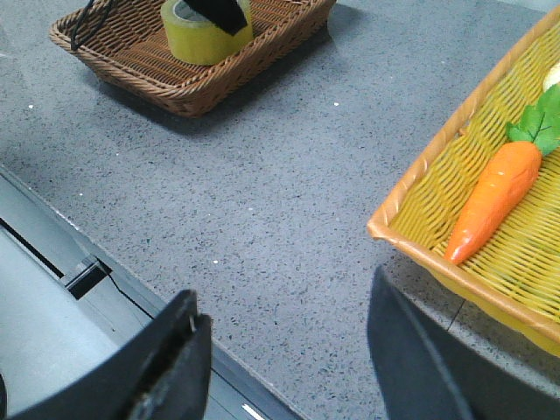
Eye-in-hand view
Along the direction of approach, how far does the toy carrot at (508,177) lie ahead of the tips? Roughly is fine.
24 centimeters
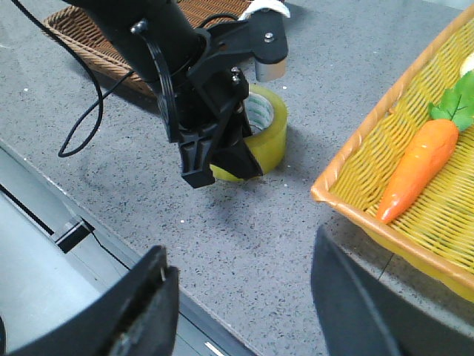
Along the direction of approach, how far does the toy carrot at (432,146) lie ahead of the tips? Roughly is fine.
24 centimeters
